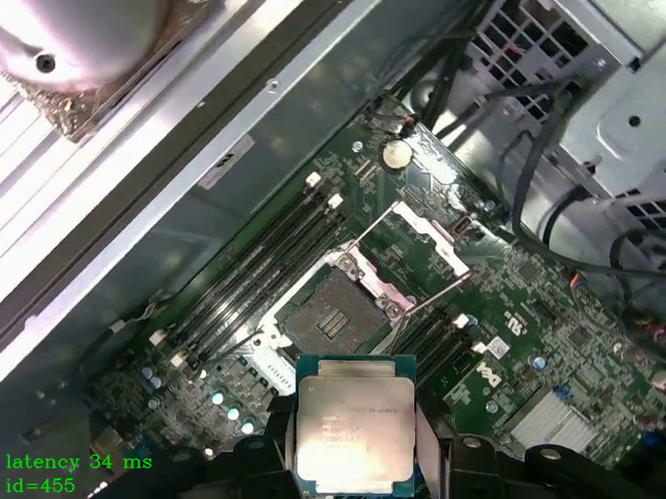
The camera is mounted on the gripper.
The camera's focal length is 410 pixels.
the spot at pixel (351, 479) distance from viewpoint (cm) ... 15
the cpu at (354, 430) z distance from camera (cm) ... 15
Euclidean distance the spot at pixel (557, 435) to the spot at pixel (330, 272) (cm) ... 19
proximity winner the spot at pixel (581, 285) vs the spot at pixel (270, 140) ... spot at pixel (270, 140)
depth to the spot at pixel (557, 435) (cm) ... 28
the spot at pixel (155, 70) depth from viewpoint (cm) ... 31
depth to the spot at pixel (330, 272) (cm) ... 29
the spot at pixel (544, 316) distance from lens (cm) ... 29
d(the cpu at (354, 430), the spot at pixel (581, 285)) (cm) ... 22
